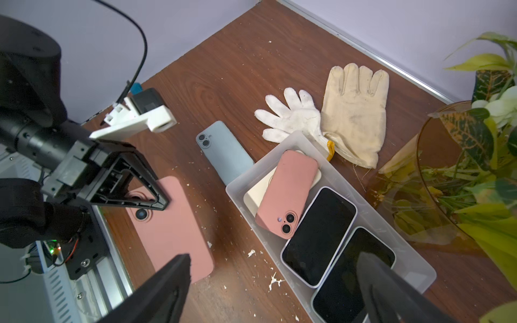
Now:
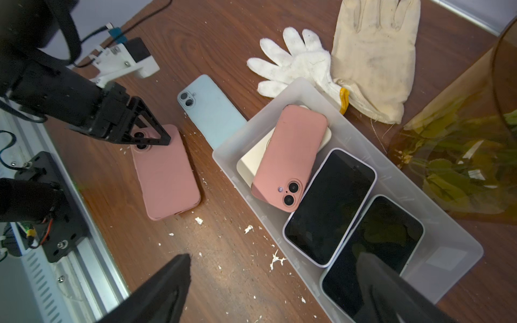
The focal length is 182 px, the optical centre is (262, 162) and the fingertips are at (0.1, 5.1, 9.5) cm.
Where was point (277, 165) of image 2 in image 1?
[277, 199]
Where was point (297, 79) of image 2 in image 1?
[294, 131]
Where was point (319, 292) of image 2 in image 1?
[310, 310]
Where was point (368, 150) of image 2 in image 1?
[350, 189]
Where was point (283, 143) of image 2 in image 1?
[283, 180]
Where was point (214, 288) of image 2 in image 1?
[219, 307]
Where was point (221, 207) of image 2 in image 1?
[228, 233]
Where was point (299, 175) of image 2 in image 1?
[294, 208]
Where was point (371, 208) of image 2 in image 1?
[353, 238]
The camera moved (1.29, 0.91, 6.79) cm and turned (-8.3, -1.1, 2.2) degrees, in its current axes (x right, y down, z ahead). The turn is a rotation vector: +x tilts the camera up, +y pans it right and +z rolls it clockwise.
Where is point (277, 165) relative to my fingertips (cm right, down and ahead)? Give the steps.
Same point in image 1: (277, 199)
Lens distortion: small
Corrected for the turn = (277, 199) rotated by (8.3, 1.1, -2.2) degrees = (281, 172)
Disparity in y = 172 - 165 = 7 px, too small to triangulate
Depth by eye ~ 28.2 cm
Right of the camera = (x - centre x) * depth / focal length = (277 - 262) * 28.2 / 182 = 2.3 cm
Down from the camera = (y - centre y) * depth / focal length = (165 - 162) * 28.2 / 182 = 0.5 cm
Offset = (right, down, depth) - fingertips = (2.3, 0.5, 28.2) - (0.1, 5.1, 9.5) = (2.2, -4.6, 18.7) cm
Between the fingers? no
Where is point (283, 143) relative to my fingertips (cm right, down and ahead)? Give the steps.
Same point in image 1: (283, 180)
Lens distortion: small, but non-square pixels can throw off triangulation
Depth by eye ~ 29.0 cm
Right of the camera ~ 3.4 cm
Down from the camera ~ -2.8 cm
Offset = (right, down, depth) - fingertips = (3.4, -2.8, 29.0) - (0.1, 5.1, 9.5) = (3.3, -7.9, 19.5) cm
Between the fingers? no
